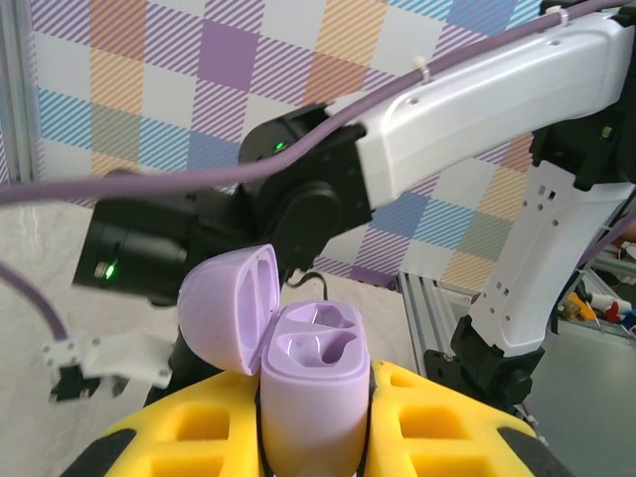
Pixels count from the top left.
1. Please give distance of point (45, 397) from point (73, 92). [mm] Use a full sentence.
Point (45, 397) and point (73, 92) are 514 mm apart.
2. Distance of point (560, 138) from the lens? [mm] Use a full sentence.
The distance from the camera to point (560, 138) comes out to 301 mm.
3. How far back from the lens is point (73, 92)? [mm] Use a full sentence.
The camera depth at point (73, 92) is 660 mm.
4. I need the actual distance from point (18, 77) to point (448, 310), not the on-screen one. [mm] Use a full sentence.
A straight line from point (18, 77) to point (448, 310) would be 826 mm long.
